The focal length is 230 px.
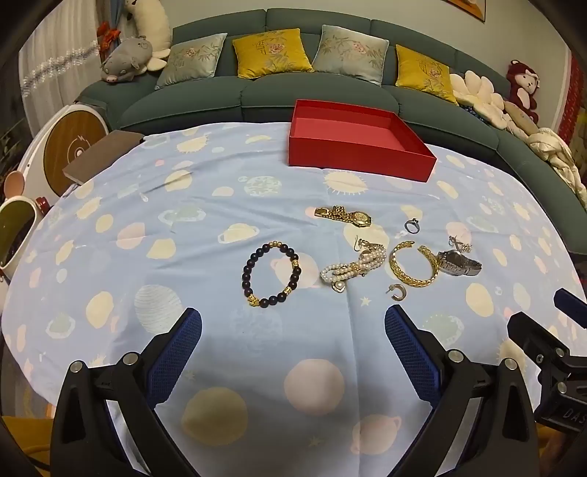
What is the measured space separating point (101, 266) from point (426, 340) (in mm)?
319

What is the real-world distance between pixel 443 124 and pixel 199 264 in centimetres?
115.8

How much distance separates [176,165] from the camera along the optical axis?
34.0cm

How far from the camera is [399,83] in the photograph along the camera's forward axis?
97.4 cm

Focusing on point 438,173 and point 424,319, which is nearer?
point 424,319

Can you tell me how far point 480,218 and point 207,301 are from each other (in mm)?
410

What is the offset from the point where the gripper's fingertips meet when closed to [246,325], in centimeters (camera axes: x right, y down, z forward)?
(-4.0, 3.1, 5.0)

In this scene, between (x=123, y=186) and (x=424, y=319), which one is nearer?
(x=424, y=319)

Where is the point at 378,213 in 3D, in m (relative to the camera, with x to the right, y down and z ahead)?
(0.106, -0.042, 0.272)

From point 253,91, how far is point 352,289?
0.96 meters

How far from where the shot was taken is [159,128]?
33.87 inches

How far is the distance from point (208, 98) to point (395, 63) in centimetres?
114.0

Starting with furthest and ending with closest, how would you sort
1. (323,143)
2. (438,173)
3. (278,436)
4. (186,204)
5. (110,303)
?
(438,173) → (323,143) → (186,204) → (110,303) → (278,436)

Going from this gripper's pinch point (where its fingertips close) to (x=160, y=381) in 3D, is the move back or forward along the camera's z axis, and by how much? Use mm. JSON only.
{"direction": "back", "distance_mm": 67}

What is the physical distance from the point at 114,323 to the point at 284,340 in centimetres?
16.3

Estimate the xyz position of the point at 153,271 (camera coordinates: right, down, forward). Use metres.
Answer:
(-0.140, 0.024, 0.195)

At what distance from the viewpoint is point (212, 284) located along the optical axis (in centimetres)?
20.3

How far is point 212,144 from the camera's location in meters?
0.39

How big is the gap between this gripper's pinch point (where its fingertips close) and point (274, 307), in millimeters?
67

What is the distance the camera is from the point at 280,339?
17.5 centimetres

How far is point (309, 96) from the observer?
805 millimetres

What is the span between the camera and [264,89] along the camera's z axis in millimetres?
812

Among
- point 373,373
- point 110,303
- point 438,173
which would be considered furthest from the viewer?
point 438,173

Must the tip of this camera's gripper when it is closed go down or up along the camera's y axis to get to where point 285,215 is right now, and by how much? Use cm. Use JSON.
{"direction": "up", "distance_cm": 7.2}

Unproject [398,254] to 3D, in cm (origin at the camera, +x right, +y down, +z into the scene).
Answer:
(11.4, 0.9, 23.3)

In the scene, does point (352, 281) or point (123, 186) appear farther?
point (123, 186)

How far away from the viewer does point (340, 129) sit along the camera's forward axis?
0.45 m
